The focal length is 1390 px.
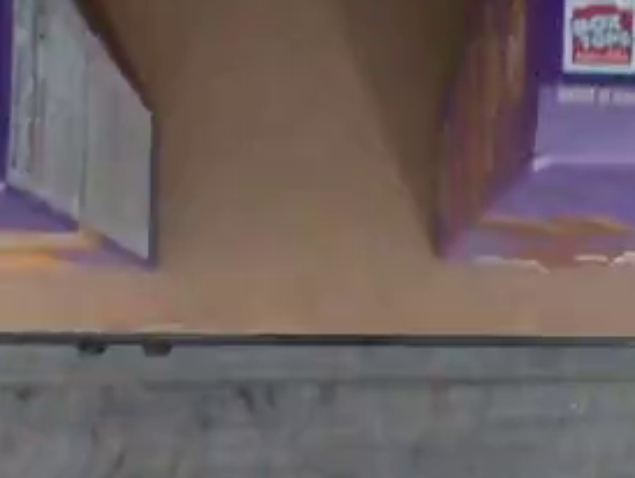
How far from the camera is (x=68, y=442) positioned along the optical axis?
48.7cm

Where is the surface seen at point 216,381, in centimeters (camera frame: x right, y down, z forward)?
(-3.5, 5.0, 48.9)

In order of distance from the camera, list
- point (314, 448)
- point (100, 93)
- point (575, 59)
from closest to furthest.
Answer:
point (575, 59) → point (100, 93) → point (314, 448)

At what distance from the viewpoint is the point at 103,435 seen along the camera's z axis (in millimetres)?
487

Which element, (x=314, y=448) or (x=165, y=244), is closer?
(x=165, y=244)

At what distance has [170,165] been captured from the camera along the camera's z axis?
16.78 inches

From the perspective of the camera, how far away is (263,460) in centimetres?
48.6

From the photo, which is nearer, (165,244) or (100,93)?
(100,93)

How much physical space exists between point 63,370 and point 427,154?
15.4 centimetres

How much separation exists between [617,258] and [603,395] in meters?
0.137

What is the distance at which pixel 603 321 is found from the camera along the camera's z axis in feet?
1.386

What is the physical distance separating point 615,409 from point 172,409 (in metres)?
0.156

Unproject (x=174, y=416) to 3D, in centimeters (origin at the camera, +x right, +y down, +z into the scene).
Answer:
(-4.9, 6.2, 48.8)

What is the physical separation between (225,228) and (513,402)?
130 mm

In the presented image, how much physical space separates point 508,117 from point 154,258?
18.6 cm

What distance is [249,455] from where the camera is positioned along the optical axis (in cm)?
48.6

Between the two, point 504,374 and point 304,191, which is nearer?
point 304,191

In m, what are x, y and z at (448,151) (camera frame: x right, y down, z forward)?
(0.036, -0.024, 0.382)

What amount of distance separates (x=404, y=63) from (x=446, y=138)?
0.054 m

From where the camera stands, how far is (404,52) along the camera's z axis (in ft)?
1.409

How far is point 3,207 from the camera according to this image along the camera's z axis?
0.818ft

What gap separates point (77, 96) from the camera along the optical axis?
28.9 centimetres

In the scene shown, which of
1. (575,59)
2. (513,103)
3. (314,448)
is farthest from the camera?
(314,448)
